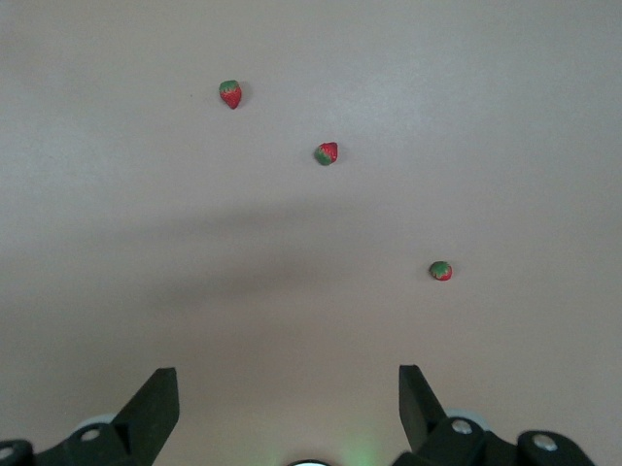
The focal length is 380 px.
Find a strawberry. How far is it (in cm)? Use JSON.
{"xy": [229, 89], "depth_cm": 54.2}
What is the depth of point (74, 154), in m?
0.590
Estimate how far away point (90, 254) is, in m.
0.626
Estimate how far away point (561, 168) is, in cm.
57.8
